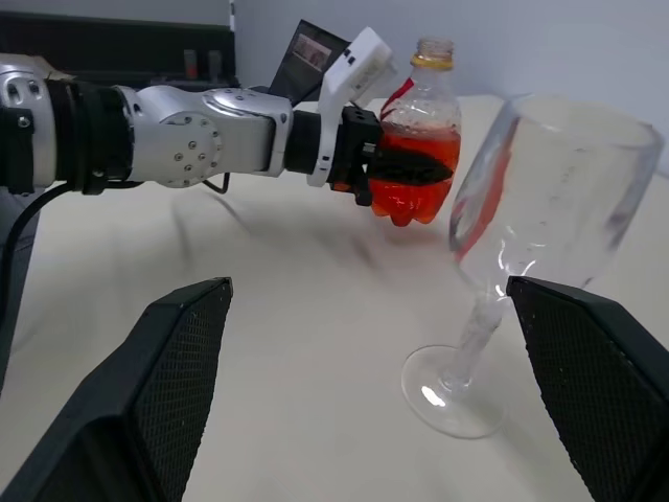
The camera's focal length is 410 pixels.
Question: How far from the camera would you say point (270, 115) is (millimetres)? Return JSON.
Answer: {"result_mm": 305}

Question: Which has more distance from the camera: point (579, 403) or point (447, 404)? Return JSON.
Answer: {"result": "point (447, 404)"}

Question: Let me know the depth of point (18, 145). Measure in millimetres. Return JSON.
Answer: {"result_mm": 230}

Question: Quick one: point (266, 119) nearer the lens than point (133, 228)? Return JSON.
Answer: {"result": true}

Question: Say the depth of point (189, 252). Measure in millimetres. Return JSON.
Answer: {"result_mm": 348}

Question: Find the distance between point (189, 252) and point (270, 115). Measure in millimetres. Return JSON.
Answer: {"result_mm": 133}

